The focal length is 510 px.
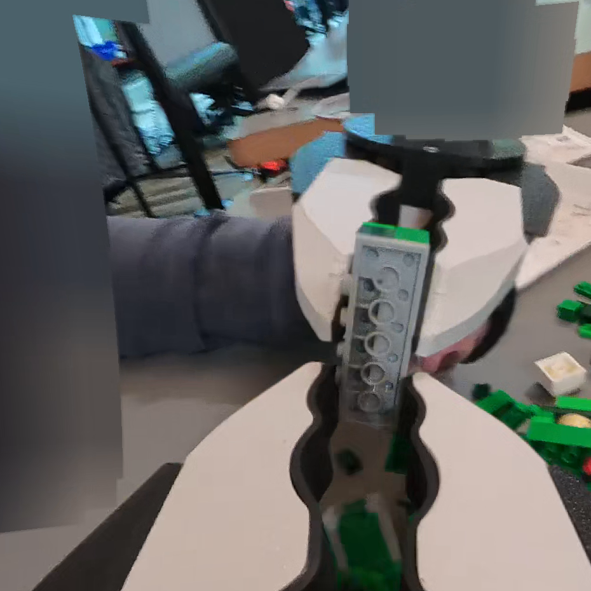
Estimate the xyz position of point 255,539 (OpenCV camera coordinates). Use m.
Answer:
(-0.007, 0.038, 0.073)

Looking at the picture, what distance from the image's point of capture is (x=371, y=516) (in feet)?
0.483

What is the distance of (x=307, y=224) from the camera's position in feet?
0.498

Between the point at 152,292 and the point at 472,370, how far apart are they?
20.5cm

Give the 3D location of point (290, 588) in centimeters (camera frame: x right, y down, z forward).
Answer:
(-0.1, 4.0, 6.4)

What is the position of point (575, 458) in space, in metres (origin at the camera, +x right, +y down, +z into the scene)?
(0.108, 0.063, 0.177)

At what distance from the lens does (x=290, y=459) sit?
0.090m

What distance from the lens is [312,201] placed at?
0.165 m

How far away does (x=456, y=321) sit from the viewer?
4.79 inches

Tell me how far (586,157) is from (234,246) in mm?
320

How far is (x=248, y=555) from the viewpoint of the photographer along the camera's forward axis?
0.070m

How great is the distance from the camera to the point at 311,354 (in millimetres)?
320

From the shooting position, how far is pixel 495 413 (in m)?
0.217

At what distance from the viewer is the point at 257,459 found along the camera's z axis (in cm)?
9.1
